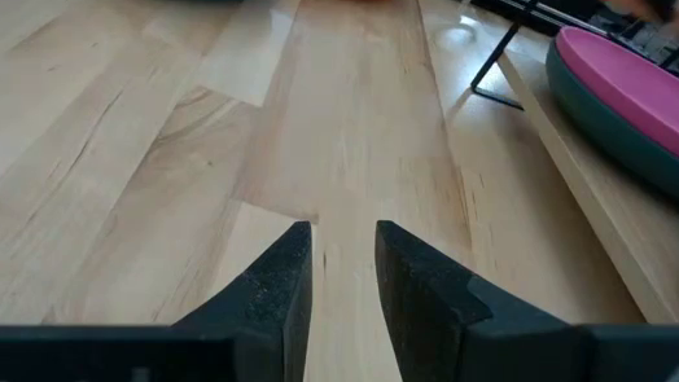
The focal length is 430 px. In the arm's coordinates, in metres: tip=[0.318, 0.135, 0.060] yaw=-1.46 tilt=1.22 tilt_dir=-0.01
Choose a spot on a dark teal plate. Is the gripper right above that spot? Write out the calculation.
Dark teal plate: at (622, 141)
Spot straight below the gripper: (269, 359)
Error right in the picture: about 0.183 m
Error up in the picture: about 0.122 m
Picture right, in the arm's axes = (cos(yaw), sin(yaw)) = (cos(-1.46), sin(-1.46)) = (0.111, -0.994)
Picture up, in the arm's axes = (-sin(yaw), cos(yaw)) = (0.994, 0.111)
Move = error right * picture right + error up * picture up = 0.183 * (0.111, -0.994) + 0.122 * (0.994, 0.111) = (0.142, -0.168) m
New position = tip + move = (0.318, 0.135) + (0.142, -0.168) = (0.460, -0.033) m
Distance to move = sqrt(0.142^2 + (-0.168)^2) = 0.220 m
Lined up (within 0.02 m)? 0.220 >= 0.02, so no
